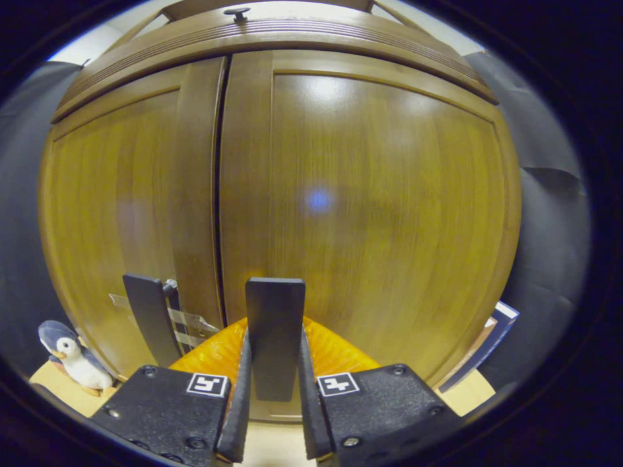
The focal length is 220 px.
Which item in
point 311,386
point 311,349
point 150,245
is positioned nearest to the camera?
point 311,386

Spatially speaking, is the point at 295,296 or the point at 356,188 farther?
the point at 356,188

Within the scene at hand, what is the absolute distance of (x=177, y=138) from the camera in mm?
105

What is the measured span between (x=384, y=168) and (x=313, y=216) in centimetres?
5.8

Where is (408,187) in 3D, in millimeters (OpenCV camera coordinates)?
(66, -34, 127)

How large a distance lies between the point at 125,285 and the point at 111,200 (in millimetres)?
85

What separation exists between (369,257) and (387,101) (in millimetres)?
125

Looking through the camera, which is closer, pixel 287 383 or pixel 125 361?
pixel 287 383

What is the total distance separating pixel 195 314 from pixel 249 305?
6.9cm

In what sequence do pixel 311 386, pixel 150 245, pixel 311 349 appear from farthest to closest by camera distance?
1. pixel 150 245
2. pixel 311 349
3. pixel 311 386

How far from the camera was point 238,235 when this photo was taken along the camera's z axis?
123 millimetres

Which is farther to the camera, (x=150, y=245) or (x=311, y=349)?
(x=150, y=245)

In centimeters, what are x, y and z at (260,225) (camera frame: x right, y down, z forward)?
(-3.0, -0.6, 12.3)

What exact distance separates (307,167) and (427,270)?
0.119m

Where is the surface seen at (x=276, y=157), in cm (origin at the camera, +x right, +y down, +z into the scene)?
(-1.9, -5.1, 11.6)

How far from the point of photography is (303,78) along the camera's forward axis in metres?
0.106

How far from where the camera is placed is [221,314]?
0.435 feet

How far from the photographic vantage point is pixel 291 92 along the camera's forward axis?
0.354 ft

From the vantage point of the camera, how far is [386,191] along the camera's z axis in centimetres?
12.6

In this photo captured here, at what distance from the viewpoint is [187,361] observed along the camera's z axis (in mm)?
70

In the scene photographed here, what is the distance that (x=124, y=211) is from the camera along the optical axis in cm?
11.3

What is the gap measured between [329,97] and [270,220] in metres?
0.101

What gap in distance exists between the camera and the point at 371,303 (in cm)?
14.2
